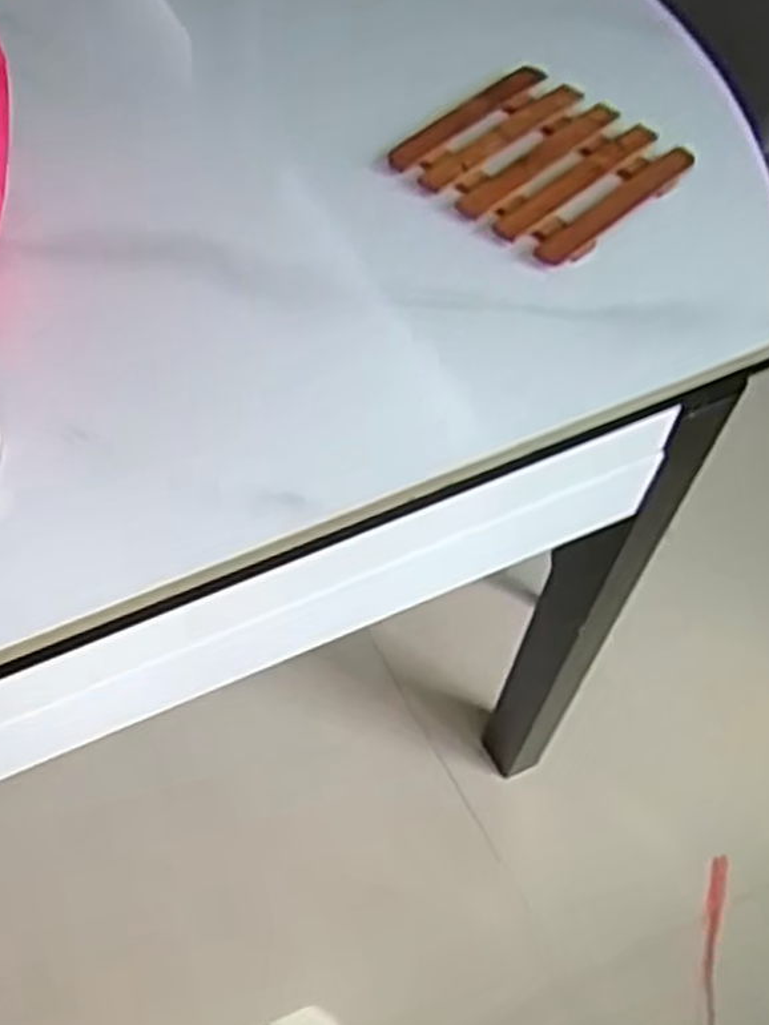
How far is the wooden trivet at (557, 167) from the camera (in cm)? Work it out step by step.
Edges: (385, 163), (693, 156)
True size ≈ 20.7 cm
Apparent size = √((693 − 385)² + (163 − 156)²) = 308 px
Focal length ≈ 1020 px
Depth = focal length × true size ÷ apparent size = 1020 × 20.7 ÷ 308 = 68.6 cm
